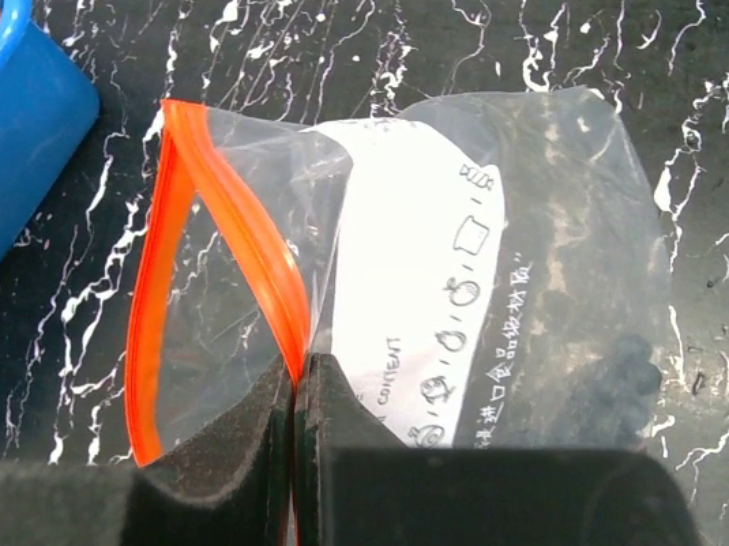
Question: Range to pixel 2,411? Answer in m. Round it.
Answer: ~0.45 m

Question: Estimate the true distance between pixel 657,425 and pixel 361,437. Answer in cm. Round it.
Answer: ~30 cm

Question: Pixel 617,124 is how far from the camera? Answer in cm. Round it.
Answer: ~37 cm

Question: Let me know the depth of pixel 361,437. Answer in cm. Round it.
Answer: ~9 cm

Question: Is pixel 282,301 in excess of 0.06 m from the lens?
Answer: yes

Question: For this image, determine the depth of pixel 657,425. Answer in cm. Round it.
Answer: ~33 cm

